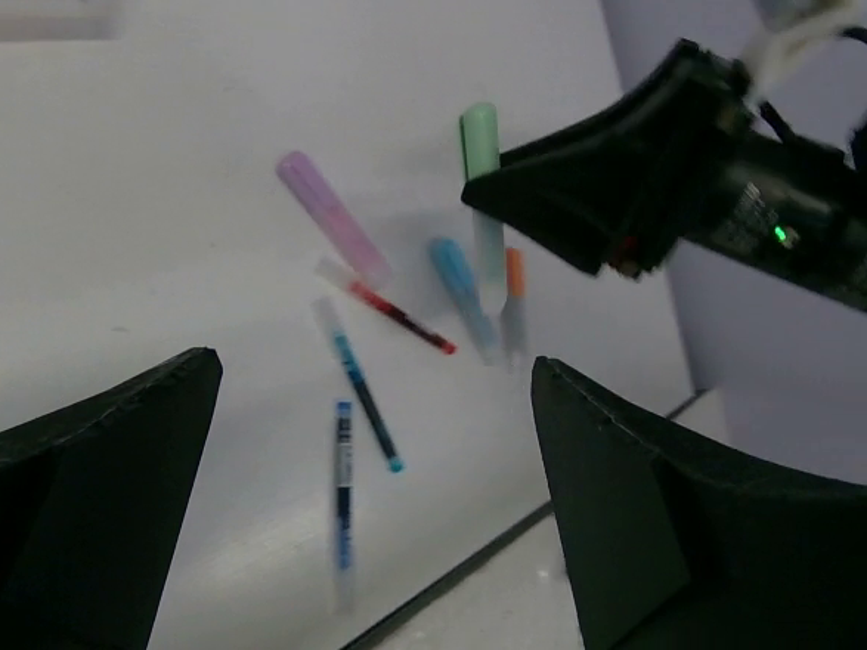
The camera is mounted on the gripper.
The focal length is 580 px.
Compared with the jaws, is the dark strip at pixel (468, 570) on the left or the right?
Right.
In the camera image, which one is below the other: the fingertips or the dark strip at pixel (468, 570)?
The dark strip at pixel (468, 570).
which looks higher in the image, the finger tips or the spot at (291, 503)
The finger tips.
